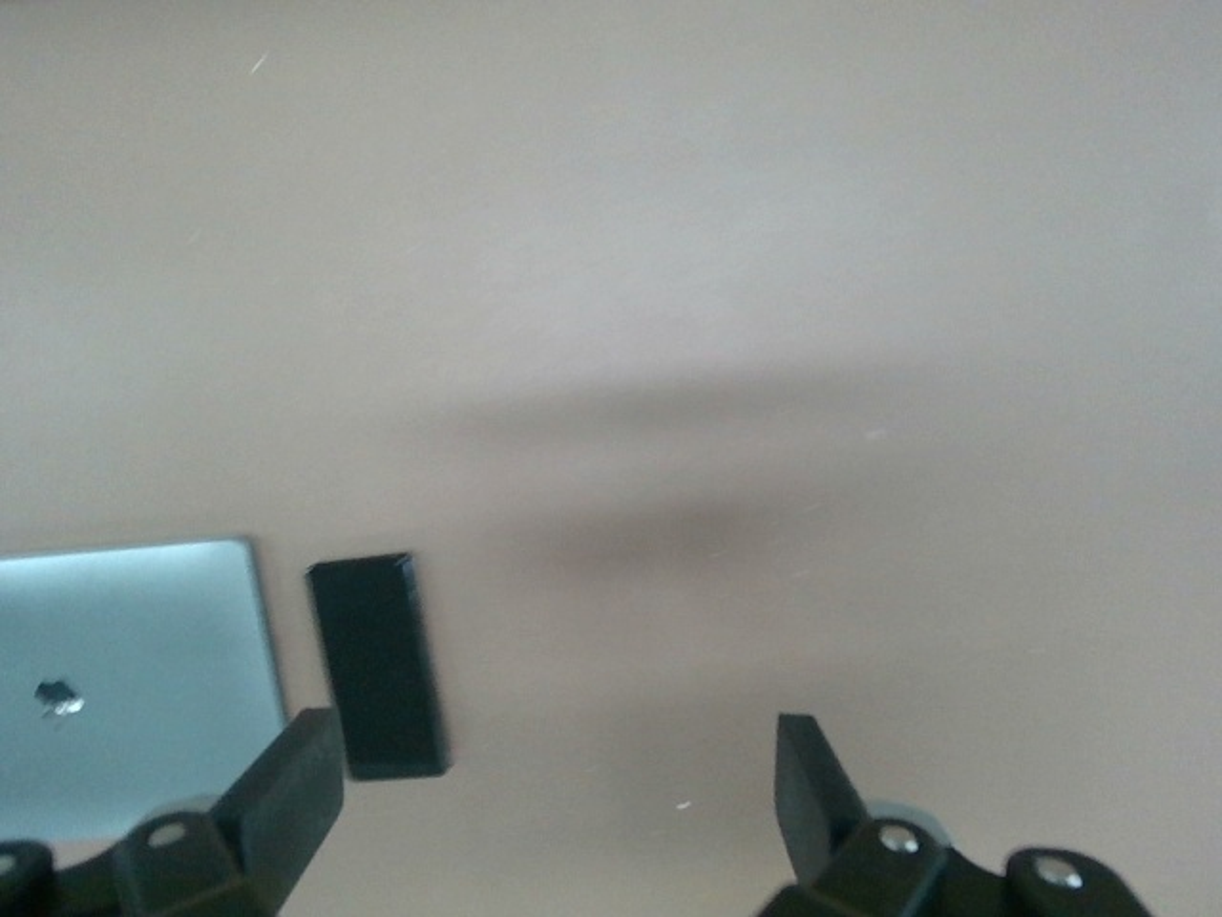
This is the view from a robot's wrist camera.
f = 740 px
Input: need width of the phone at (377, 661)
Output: 7.4 cm
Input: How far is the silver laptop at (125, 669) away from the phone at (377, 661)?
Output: 18.2 cm
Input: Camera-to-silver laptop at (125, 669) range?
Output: 51.3 cm
